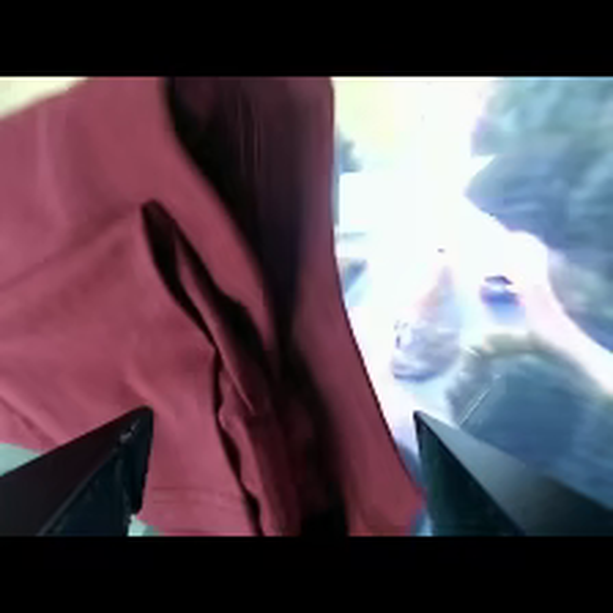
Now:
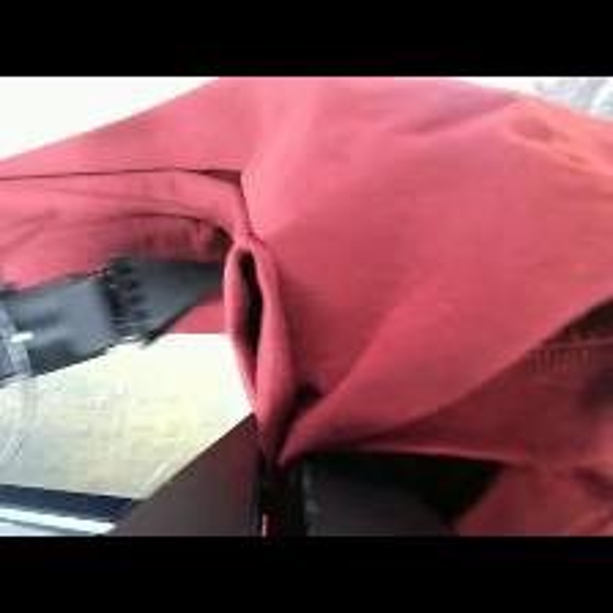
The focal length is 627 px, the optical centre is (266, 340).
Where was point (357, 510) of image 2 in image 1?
on the gripper
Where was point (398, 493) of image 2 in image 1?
on the gripper
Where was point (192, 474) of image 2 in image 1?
on the gripper
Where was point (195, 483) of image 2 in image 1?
on the gripper
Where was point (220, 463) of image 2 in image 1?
on the gripper
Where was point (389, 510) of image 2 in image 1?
on the gripper
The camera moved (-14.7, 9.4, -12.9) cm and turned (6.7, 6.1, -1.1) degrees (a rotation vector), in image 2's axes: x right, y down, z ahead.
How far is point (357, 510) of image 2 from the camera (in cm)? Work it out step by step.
Match in image 1: it moves with the camera, so can't triangulate
Estimated depth ≈ 10.6 cm
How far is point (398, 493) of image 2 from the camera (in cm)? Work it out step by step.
Match in image 1: it moves with the camera, so can't triangulate
Estimated depth ≈ 11.3 cm
